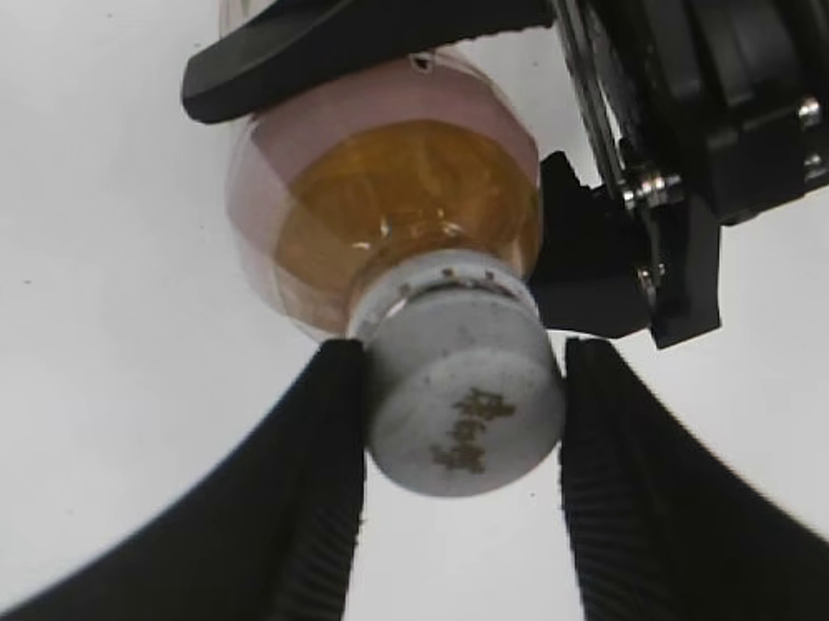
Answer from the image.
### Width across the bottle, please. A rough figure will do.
about 49 millimeters

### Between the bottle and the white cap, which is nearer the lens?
the white cap

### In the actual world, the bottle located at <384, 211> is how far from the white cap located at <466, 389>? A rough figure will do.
about 40 millimeters

